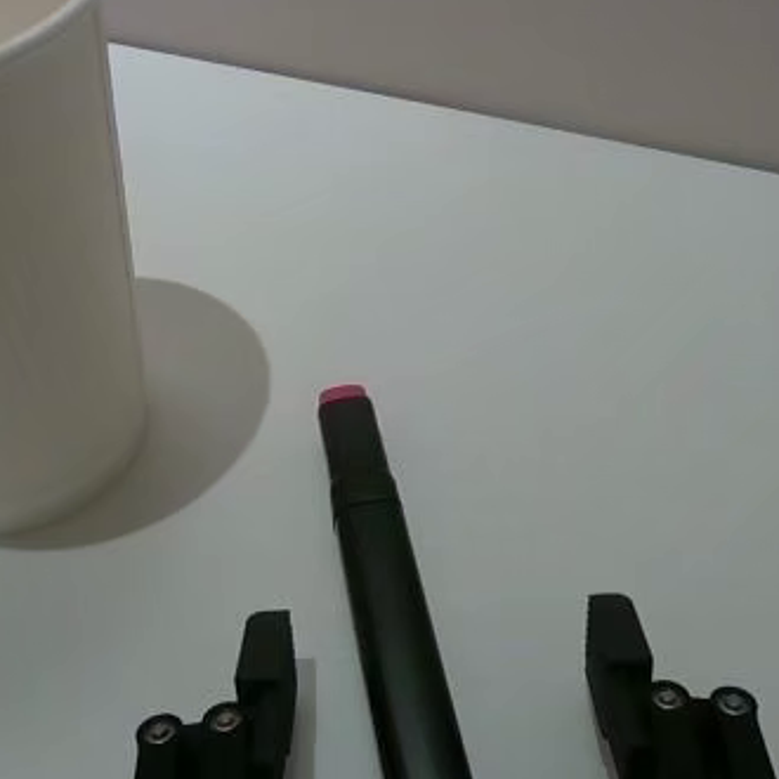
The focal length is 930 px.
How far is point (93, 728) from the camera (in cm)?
19.4
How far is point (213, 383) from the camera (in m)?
0.259
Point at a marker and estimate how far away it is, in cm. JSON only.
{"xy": [428, 777], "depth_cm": 17.0}
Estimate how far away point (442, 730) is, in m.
0.177
